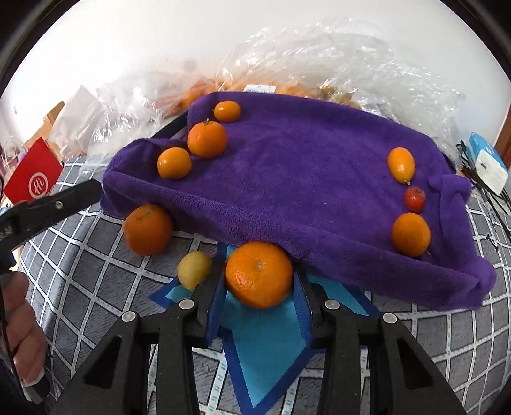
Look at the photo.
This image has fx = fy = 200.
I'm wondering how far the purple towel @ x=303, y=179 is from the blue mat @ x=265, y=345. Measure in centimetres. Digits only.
14

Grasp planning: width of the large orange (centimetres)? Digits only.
4

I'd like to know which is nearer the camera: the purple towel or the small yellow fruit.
small yellow fruit

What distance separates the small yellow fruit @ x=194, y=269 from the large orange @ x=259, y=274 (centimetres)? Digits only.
4

